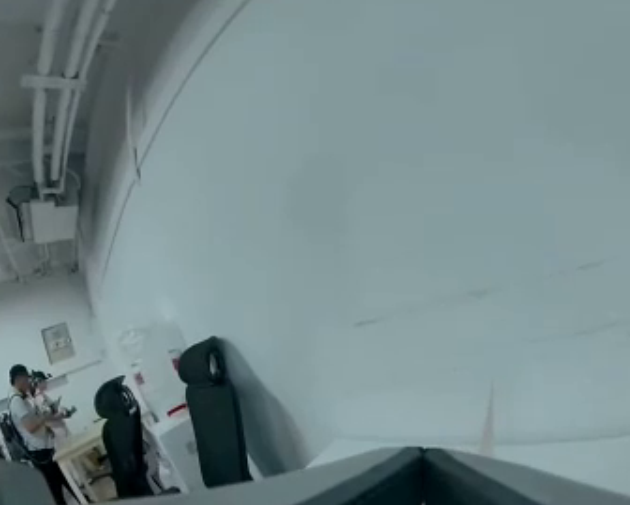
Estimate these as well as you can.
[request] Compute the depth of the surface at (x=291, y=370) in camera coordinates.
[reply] 828 mm
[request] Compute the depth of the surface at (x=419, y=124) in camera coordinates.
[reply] 489 mm
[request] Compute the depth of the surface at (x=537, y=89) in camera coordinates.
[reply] 335 mm
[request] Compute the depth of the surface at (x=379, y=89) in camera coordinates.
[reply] 544 mm
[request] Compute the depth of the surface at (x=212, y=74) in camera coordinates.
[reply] 1019 mm
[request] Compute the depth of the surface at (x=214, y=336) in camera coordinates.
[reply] 1086 mm
